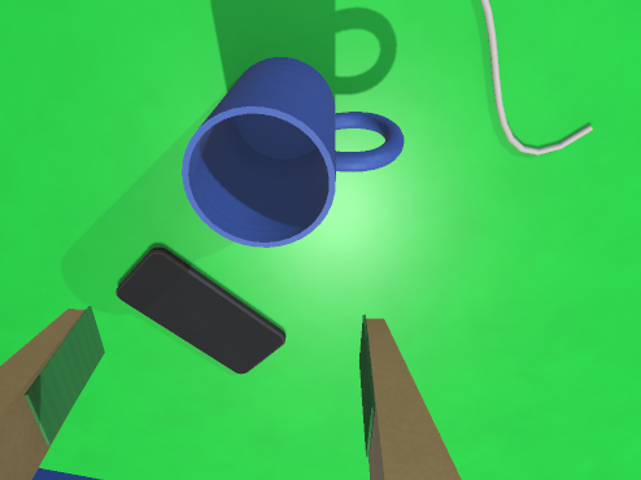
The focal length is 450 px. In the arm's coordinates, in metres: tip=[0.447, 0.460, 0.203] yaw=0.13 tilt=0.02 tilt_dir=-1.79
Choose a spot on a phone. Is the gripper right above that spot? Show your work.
Phone: at (199, 312)
Spot straight below the gripper: (296, 94)
Offset right in the picture: about -0.085 m
Offset up in the picture: about -0.185 m
Picture right, in the arm's axes = (cos(yaw), sin(yaw)) = (cos(0.13), sin(0.13)) = (0.992, 0.130)
Picture up, in the arm's axes = (-sin(yaw), cos(yaw)) = (-0.130, 0.992)
Move = offset right * picture right + offset up * picture up = -0.085 * (0.992, 0.130) + (-0.185) * (-0.130, 0.992) = (-0.060, -0.195) m
Goal = tip + move = (0.447, 0.460) + (-0.060, -0.195) = (0.387, 0.265) m
Distance to move = sqrt((-0.060)^2 + (-0.195)^2) = 0.204 m
Lined up (within 0.02 m)? 0.204 >= 0.02, so no
